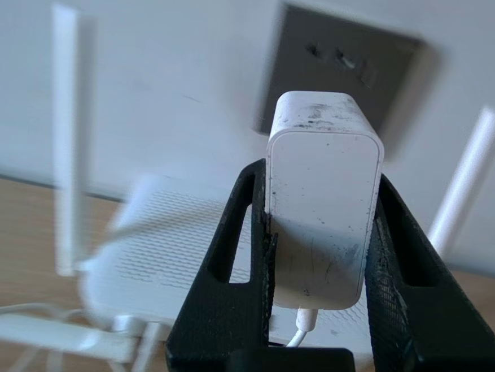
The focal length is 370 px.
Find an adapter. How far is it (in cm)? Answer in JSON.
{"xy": [322, 202], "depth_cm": 9.7}
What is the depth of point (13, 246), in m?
0.300
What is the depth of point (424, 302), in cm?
7.5
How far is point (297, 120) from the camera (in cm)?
9.7
